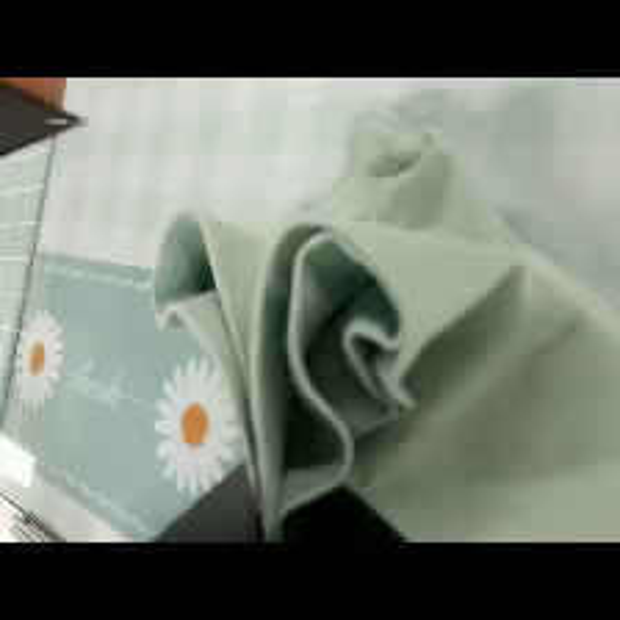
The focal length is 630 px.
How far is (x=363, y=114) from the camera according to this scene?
48.7cm

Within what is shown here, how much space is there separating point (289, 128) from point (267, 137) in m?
0.027

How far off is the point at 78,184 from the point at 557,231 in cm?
58.9

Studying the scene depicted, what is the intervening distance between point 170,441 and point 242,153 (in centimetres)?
28.0

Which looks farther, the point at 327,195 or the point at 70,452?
the point at 70,452

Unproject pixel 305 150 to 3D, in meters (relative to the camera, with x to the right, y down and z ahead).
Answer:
(0.030, -0.160, 0.525)

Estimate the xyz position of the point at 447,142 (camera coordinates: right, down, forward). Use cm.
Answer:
(12.1, -13.8, 43.4)

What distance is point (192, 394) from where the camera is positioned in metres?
0.597

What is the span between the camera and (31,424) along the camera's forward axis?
2.657 ft

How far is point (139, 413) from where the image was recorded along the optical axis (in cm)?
65.3

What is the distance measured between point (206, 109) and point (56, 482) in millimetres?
458

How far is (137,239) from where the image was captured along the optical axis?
26.97 inches

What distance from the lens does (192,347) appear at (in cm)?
60.4

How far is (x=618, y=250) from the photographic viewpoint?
1.169ft

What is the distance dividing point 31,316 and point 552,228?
0.665m

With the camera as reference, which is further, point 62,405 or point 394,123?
point 62,405

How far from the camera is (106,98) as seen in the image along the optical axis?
2.476 feet

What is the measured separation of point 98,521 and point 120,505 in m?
0.045

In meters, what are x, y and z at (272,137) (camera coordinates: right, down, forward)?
(0.003, -0.182, 0.555)

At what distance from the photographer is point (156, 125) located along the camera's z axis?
67.8 centimetres
